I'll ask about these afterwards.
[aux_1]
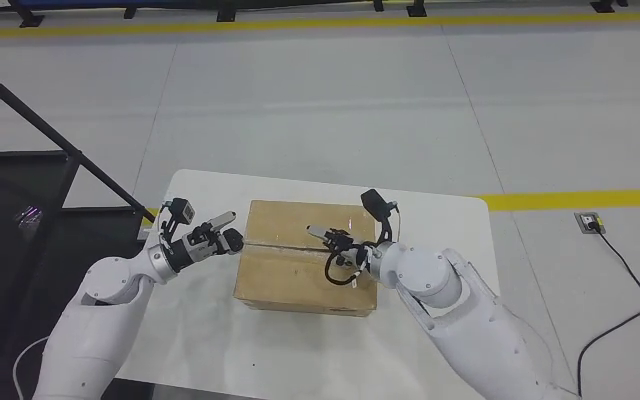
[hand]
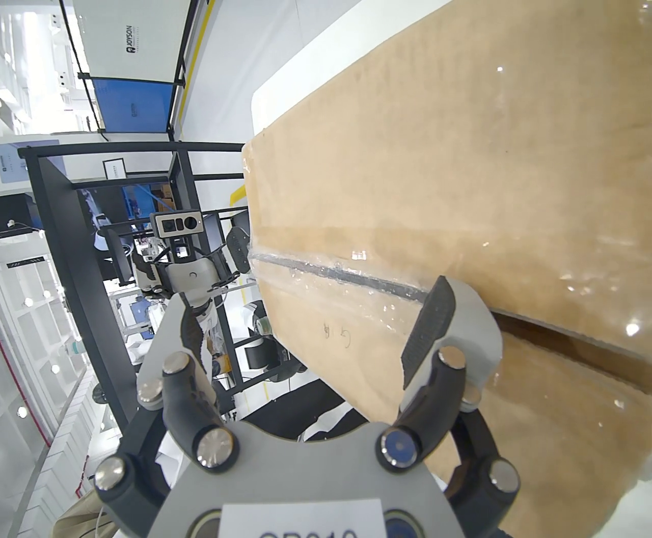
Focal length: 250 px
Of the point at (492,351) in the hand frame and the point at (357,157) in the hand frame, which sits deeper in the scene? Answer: point at (357,157) in the hand frame
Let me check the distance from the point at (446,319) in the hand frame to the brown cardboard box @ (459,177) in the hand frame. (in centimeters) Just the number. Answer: 5.6
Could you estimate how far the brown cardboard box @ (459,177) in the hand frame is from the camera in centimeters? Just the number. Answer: 9.3
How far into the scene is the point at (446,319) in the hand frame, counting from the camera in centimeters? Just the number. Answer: 8.3
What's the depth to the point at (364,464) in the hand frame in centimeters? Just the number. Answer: 5.5
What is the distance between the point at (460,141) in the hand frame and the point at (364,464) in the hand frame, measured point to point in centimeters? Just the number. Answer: 10.9
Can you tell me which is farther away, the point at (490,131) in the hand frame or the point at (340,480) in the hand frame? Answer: point at (490,131) in the hand frame
